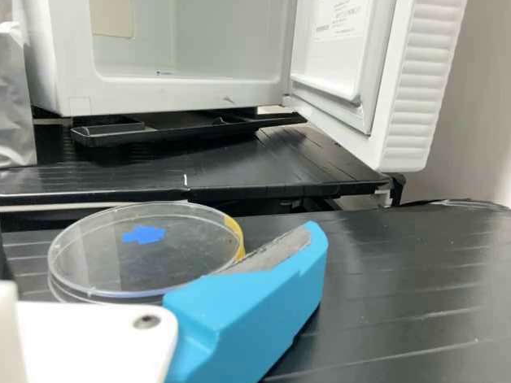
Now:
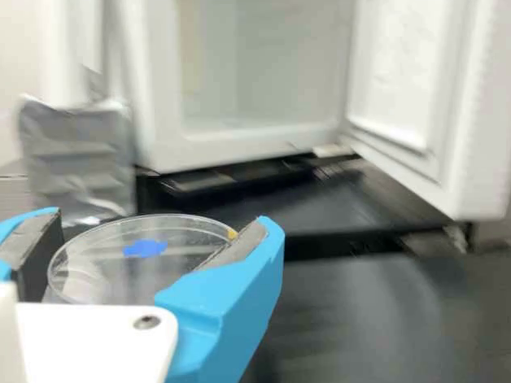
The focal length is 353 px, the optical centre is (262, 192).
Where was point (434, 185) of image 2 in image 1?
[362, 138]
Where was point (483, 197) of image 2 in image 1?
[407, 148]
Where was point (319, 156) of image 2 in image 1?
[259, 115]
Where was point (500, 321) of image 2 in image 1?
[409, 272]
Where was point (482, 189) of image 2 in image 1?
[406, 140]
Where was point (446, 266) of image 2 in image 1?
[366, 220]
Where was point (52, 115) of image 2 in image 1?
out of view
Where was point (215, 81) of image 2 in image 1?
[152, 29]
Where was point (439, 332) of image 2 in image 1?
[346, 282]
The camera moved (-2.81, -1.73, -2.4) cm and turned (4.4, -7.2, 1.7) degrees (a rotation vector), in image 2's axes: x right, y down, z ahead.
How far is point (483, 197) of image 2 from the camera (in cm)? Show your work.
Match in image 1: (407, 148)
Lens distortion: small
Corrected for the turn = (407, 148) rotated by (-4.4, 7.2, -1.7) degrees = (460, 168)
Parallax in y = 168 - 197 = -29 px
Pixels from centre = 168 - 192 = -24 px
Depth = (focal length · move down - pixels from centre · move ahead) / parallax = (353 · (-1.73) - (-24) · (-2.4)) / (-29) = (-610.69 - 57.6) / (-29) = -668.29 / (-29) = 23.0 cm
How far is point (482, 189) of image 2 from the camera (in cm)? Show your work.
Match in image 1: (406, 140)
Lens distortion: small
Corrected for the turn = (406, 140) rotated by (-4.4, 7.2, -1.7) degrees = (458, 160)
Parallax in y = 160 - 189 = -29 px
Pixels from centre = 160 - 192 = -32 px
Depth = (focal length · move down - pixels from centre · move ahead) / parallax = (353 · (-1.73) - (-32) · (-2.4)) / (-29) = (-610.69 - 76.8) / (-29) = -687.49 / (-29) = 23.7 cm
